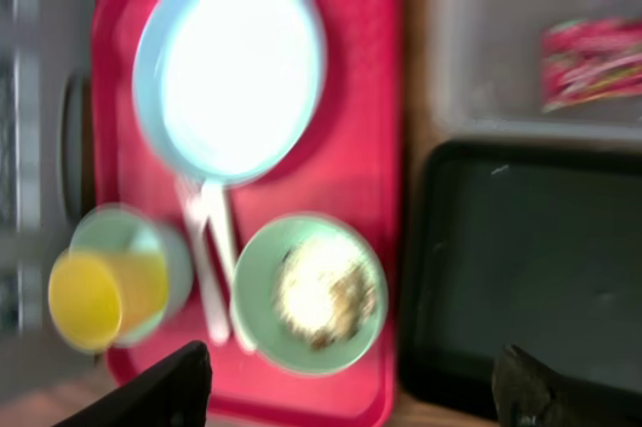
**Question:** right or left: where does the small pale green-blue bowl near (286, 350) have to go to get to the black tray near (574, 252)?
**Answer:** right

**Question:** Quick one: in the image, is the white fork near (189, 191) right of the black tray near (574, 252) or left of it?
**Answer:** left

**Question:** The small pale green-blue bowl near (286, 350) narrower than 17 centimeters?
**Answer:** yes

